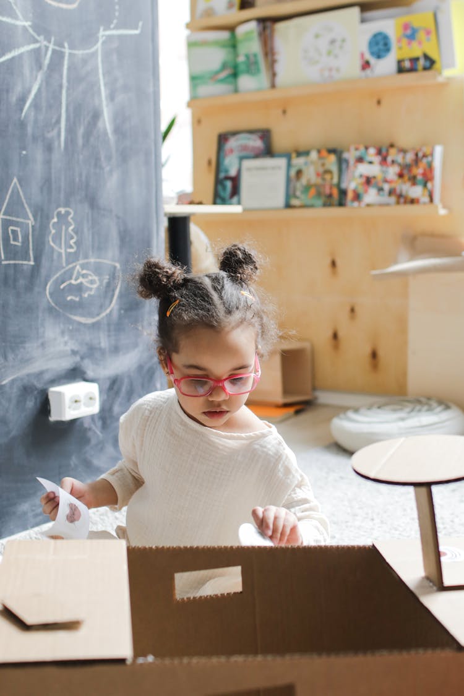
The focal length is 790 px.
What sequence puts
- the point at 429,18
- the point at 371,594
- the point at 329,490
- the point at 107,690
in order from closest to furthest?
the point at 107,690 < the point at 371,594 < the point at 329,490 < the point at 429,18

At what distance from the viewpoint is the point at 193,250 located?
2.56 meters

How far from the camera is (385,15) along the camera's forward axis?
2781mm

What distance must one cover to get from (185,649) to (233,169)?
2.72 meters

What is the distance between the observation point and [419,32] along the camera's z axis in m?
2.69

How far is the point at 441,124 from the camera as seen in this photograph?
110 inches

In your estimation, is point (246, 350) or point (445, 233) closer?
point (246, 350)

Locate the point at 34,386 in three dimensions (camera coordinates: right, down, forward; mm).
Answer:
(-428, 85, 1728)

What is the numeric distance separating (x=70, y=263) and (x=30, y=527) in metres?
0.59

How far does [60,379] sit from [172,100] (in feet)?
7.25

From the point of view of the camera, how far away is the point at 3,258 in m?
1.64

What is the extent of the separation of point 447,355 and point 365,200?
638mm

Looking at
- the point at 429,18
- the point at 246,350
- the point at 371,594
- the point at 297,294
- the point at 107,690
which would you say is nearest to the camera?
the point at 107,690

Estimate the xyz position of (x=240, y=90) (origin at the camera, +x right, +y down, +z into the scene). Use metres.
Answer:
(0.04, -1.02, 3.13)

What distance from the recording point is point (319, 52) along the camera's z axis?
9.55 ft

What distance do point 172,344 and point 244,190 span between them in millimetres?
2145

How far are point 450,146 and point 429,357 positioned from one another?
2.43ft

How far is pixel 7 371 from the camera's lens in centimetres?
166

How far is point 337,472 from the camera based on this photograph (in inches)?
87.9

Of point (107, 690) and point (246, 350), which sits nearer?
point (107, 690)

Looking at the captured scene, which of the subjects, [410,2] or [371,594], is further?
[410,2]

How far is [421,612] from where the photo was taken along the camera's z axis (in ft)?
2.04

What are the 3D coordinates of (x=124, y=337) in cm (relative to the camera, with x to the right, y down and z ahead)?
(-26, -3, 194)
